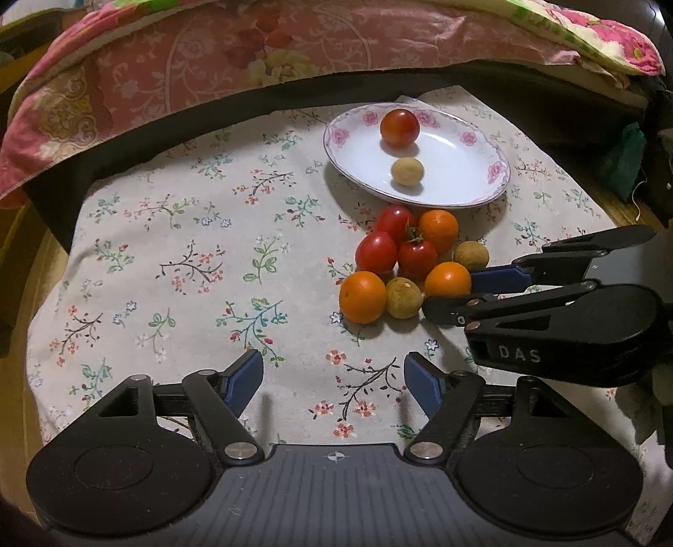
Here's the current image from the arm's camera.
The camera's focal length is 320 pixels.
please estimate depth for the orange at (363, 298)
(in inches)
About 7.5 inches from the camera.
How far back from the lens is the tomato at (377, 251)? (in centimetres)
It's 21.1 centimetres away.
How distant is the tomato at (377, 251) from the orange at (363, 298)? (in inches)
I get 1.5 inches.
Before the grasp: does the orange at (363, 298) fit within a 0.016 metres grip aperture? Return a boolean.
false
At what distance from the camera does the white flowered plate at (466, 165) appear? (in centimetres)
Around 29.2 centimetres.
